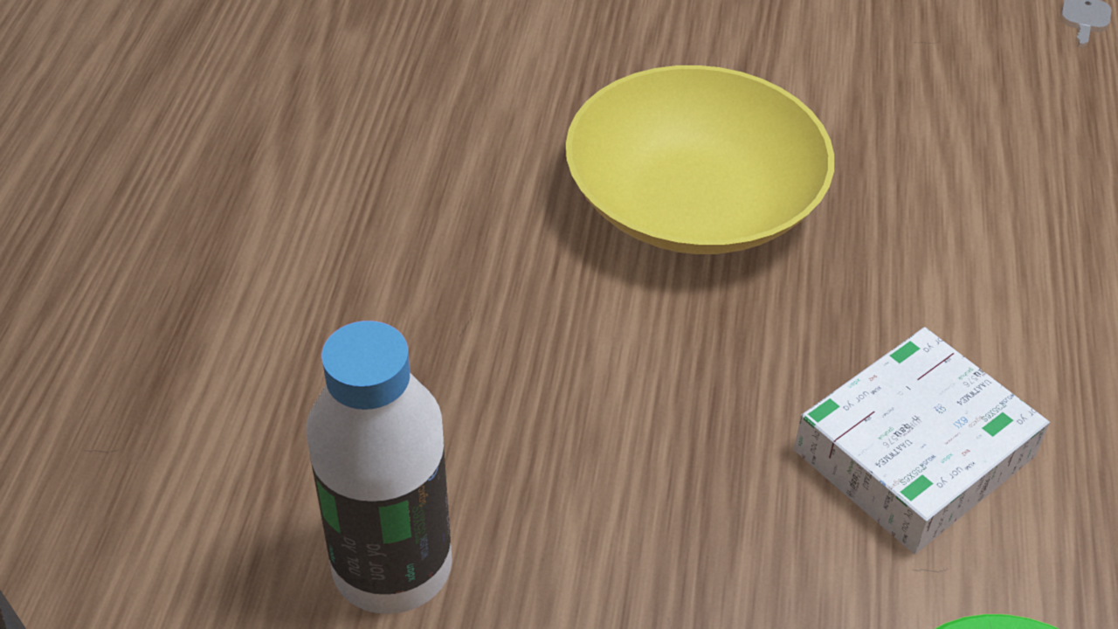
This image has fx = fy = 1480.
**Report the depth value at the bowl at x=700, y=158. Answer in centimetres. Use a full sentence.**
The estimated depth of the bowl at x=700, y=158 from the camera is 78.0 centimetres.

**Between the box at x=920, y=438 and pixel x=1033, y=62, how much farther out is the latter? Answer in centimetres. Use a full sentence.**
The depth offset of pixel x=1033, y=62 relative to the box at x=920, y=438 is 21.6 centimetres.

**Compare the depth of the bottle at x=379, y=472 and the key at x=1086, y=17. Which is farther? Use a full sentence.**
Of the bottle at x=379, y=472 and the key at x=1086, y=17, the one with the larger depth is the key.

